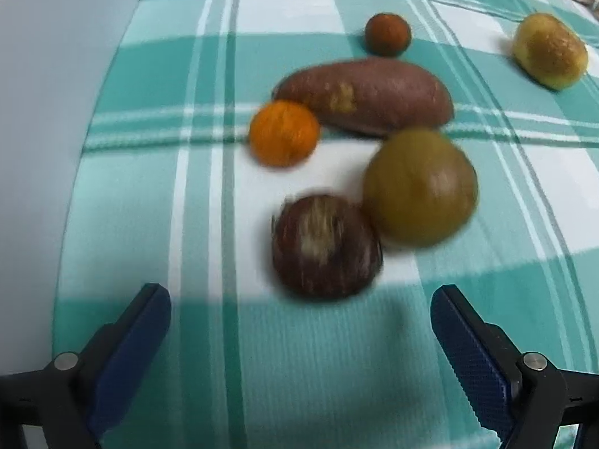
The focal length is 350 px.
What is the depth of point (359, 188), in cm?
16.2
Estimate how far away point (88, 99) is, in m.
0.168
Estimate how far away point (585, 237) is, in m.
0.156
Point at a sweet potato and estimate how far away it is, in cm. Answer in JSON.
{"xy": [365, 97], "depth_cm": 15.6}
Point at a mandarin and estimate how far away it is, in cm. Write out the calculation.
Pixel: (285, 140)
Opposite edges: (247, 134), (320, 134)
Apparent span = 320 − 247 = 73 px
Actual span ≈ 3.3 cm
Depth = focal length × actual span / apparent span = 350 × 3.3 / 73 = 15.8 cm
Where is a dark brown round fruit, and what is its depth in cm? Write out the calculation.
Pixel: (326, 247)
Opposite edges: (270, 246), (380, 246)
Apparent span = 380 − 270 = 110 px
Actual span ≈ 4.0 cm
Depth = focal length × actual span / apparent span = 350 × 4.0 / 110 = 12.7 cm
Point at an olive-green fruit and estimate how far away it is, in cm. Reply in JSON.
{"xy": [420, 186], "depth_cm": 12.0}
